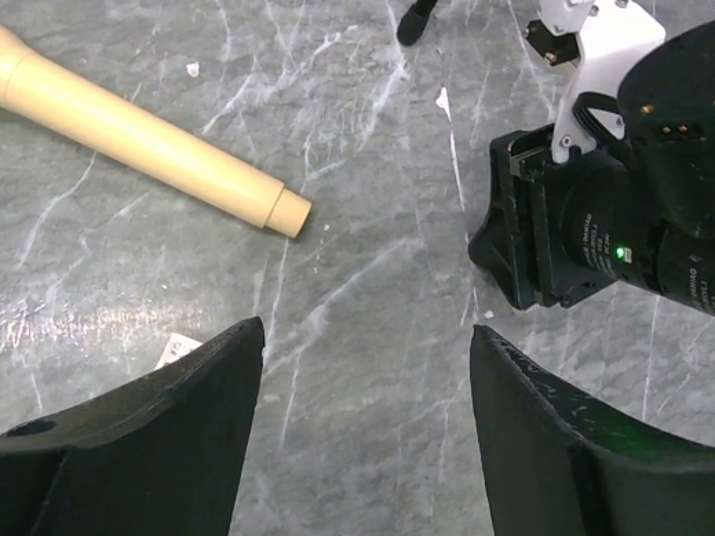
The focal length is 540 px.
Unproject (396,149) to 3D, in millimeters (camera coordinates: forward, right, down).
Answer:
(383, 28, -84)

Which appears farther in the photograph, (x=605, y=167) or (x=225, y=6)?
(x=225, y=6)

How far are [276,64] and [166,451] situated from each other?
33.3 cm

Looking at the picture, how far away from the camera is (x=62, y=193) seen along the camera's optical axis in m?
0.324

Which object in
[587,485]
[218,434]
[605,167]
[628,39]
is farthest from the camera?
[605,167]

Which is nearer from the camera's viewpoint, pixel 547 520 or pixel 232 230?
pixel 547 520

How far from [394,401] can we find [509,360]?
0.244m

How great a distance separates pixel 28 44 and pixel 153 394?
0.332 metres

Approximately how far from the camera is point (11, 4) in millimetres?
339

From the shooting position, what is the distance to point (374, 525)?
32.8 cm

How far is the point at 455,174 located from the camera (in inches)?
15.39

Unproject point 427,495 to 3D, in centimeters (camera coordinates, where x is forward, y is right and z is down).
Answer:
(33.9, 4.5, 14.5)

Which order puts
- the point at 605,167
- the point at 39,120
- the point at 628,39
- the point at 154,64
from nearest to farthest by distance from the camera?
1. the point at 628,39
2. the point at 605,167
3. the point at 39,120
4. the point at 154,64

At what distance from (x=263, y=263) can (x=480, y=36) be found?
0.251m

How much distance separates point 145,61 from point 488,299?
0.277 metres

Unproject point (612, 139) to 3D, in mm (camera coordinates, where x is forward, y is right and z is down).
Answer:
(251, 122, -61)

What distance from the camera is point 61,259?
317 mm

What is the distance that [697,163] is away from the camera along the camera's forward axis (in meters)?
0.166

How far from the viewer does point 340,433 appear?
33.4cm

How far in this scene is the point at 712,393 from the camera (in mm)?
408

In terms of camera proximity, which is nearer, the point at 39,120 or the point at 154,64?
the point at 39,120

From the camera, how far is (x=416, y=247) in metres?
0.371

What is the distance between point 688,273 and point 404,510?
22.0 cm
